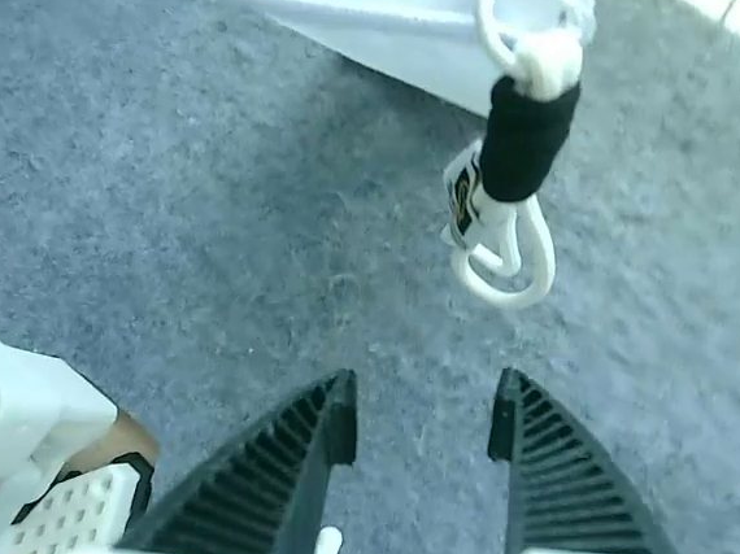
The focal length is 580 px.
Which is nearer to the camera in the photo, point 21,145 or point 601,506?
point 601,506

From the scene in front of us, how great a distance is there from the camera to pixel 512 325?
274 mm

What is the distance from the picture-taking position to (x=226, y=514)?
8.6 cm

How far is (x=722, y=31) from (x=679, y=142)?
7.4 cm

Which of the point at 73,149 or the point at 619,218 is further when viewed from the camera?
the point at 73,149

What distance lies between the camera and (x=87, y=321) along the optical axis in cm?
29.9

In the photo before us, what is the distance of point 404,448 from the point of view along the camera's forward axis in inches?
10.41

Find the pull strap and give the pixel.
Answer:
(505,184)

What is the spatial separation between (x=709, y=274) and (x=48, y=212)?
0.34m

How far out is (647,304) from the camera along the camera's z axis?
27.0cm

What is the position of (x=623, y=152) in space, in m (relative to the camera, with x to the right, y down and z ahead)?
(0.130, -0.064, 0.295)

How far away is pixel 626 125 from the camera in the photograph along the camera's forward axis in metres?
0.30

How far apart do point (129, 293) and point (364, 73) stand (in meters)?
0.17

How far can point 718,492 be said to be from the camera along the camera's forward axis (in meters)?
0.24

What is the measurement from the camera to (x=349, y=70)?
326 mm

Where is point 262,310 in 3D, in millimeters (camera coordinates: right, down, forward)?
(-53, 17, 291)

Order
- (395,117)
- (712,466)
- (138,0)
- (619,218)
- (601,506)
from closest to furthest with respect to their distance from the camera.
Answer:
(601,506), (712,466), (619,218), (395,117), (138,0)

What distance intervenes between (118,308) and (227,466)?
0.23m
